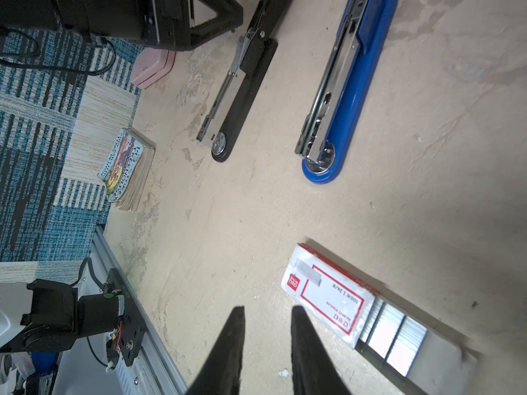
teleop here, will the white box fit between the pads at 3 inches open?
yep
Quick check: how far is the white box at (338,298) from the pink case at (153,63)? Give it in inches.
20.3 inches
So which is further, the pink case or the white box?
the pink case
